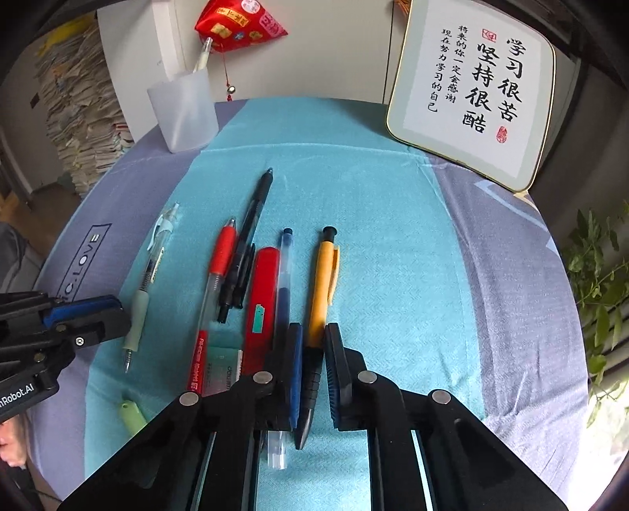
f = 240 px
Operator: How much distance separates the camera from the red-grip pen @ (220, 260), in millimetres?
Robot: Approximately 144 millimetres.
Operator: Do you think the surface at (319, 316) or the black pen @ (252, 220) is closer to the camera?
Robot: The surface at (319, 316).
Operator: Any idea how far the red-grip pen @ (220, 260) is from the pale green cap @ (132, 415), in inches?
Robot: Approximately 4.4 inches.
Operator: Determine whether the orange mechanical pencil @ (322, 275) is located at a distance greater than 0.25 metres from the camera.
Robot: No.
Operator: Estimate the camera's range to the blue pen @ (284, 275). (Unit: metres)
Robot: Approximately 0.145 metres.
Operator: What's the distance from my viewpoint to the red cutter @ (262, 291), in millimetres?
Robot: Approximately 136 millimetres.
